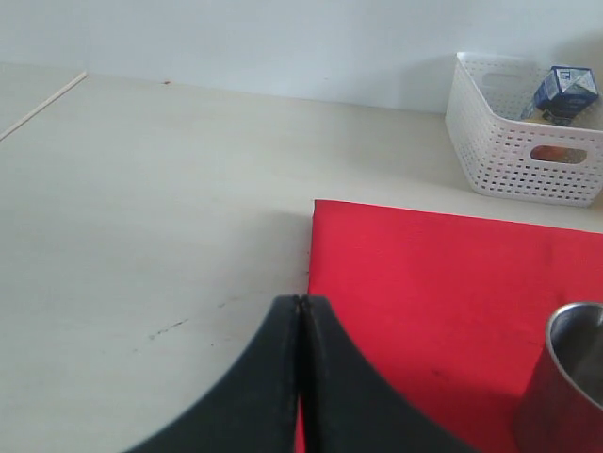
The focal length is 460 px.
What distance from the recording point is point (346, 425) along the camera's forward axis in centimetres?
6.4

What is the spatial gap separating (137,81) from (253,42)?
182mm

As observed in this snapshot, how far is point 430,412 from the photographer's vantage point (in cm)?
27.2

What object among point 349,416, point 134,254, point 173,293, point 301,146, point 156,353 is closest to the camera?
point 349,416

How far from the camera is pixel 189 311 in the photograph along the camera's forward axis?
334 millimetres

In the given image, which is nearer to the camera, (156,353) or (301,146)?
(156,353)

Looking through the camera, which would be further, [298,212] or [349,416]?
[298,212]

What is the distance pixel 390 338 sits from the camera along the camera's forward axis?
31.4cm

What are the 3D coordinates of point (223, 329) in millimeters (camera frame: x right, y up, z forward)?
(-53, -86, 323)

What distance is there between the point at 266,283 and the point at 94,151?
271 millimetres

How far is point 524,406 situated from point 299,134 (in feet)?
1.300

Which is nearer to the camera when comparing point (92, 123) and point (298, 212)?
point (298, 212)

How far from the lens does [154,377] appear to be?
28.9 centimetres

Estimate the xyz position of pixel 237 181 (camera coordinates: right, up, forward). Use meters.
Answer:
(-0.064, 0.025, 0.478)

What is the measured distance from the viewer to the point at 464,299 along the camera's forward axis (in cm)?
34.8

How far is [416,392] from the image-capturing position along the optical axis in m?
0.283

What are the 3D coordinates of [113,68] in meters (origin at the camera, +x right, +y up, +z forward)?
(-0.267, 0.196, 0.671)

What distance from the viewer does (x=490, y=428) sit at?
0.266m

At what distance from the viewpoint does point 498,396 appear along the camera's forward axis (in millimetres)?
285

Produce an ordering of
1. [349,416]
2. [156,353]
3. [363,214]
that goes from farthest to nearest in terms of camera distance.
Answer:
[363,214]
[156,353]
[349,416]

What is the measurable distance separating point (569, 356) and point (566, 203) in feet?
0.884

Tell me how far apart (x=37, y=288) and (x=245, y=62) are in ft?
1.358

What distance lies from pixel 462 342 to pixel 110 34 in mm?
590
